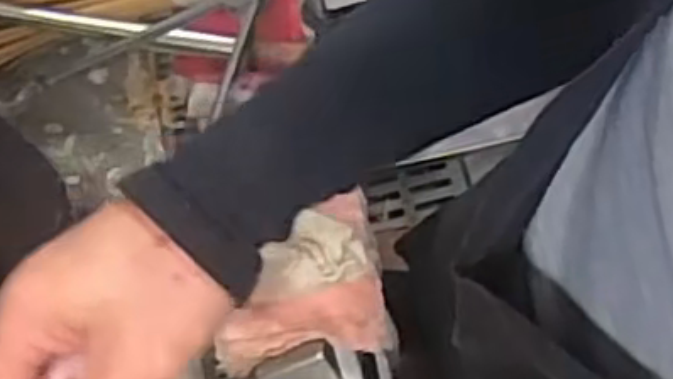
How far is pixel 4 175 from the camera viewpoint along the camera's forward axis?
0.726 metres

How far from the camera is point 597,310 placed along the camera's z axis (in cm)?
42.0

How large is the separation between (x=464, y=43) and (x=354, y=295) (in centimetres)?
34.3

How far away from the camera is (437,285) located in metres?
1.391

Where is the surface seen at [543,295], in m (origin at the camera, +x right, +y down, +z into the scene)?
(0.084, 0.043, 0.426)

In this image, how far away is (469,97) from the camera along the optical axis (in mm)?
455

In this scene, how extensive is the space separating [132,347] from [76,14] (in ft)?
1.715

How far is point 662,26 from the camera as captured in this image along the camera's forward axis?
35.3cm

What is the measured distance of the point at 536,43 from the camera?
448 mm

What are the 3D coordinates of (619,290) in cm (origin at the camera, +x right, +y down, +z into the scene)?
(10.9, 3.8, 40.3)

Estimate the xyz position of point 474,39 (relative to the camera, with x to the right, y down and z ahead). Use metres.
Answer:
(0.060, -0.065, 0.446)

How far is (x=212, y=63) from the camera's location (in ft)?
2.714

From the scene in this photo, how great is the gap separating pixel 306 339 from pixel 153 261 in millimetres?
373

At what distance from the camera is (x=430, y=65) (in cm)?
44.6

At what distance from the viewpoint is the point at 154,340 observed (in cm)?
39.1

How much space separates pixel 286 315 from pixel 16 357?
35.5 centimetres
